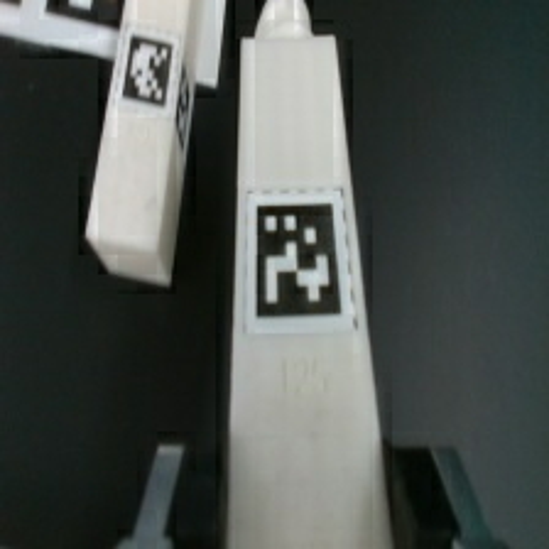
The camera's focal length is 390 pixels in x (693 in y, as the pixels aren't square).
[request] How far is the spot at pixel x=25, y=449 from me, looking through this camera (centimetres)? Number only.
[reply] 18.4
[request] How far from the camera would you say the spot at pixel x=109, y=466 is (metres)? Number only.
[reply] 0.184
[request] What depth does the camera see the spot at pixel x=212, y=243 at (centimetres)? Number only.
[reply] 20.5
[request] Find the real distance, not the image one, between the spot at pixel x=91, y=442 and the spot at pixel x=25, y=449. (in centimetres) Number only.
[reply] 3.1
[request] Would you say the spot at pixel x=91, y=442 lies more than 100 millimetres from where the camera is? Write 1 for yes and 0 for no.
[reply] 1
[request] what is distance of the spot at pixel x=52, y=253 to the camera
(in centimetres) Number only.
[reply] 19.9
